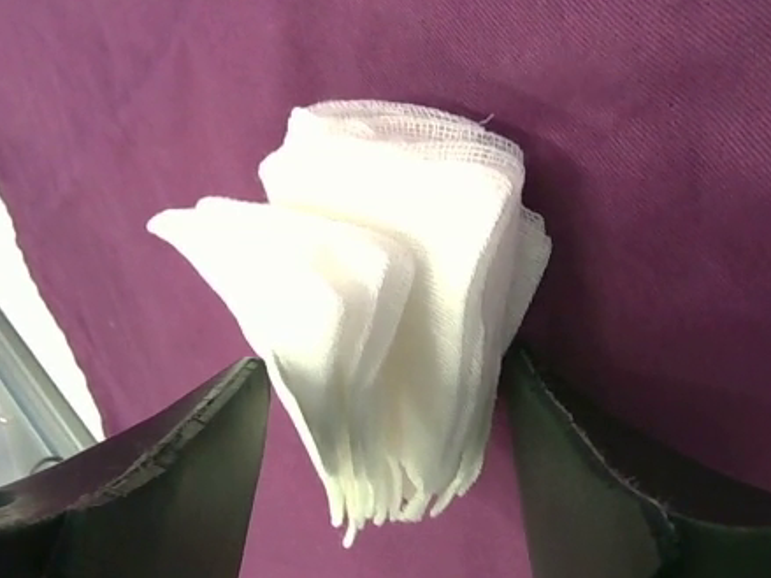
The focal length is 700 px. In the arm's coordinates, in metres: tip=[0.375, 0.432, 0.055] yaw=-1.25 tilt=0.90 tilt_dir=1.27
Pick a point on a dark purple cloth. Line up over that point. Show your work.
Dark purple cloth: pixel (717, 39)
Where the gripper would land: (436, 342)
Error right in the picture: about 0.056 m
Error up in the picture: about 0.069 m
Picture right, in the arm's axes = (cos(yaw), sin(yaw)) = (cos(-1.25), sin(-1.25)) = (0.315, -0.949)
Picture up, in the arm's axes = (-sin(yaw), cos(yaw)) = (0.949, 0.315)
Move = error right * picture right + error up * picture up = 0.056 * (0.315, -0.949) + 0.069 * (0.949, 0.315) = (0.083, -0.031) m
New position = tip + move = (0.375, 0.432) + (0.083, -0.031) = (0.458, 0.401) m
Distance to move = sqrt(0.083^2 + (-0.031)^2) = 0.089 m
Lined up already (within 0.02 m)? 0.089 >= 0.02, so no
